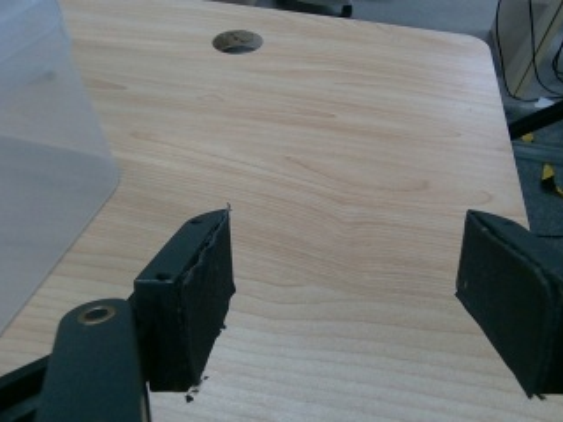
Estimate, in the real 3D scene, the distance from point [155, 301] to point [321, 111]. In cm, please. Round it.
26cm
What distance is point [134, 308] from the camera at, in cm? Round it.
7cm
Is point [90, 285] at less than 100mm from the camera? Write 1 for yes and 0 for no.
0
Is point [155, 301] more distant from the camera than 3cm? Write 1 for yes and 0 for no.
1
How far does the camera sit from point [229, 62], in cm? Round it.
36cm
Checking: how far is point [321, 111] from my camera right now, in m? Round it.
0.30m
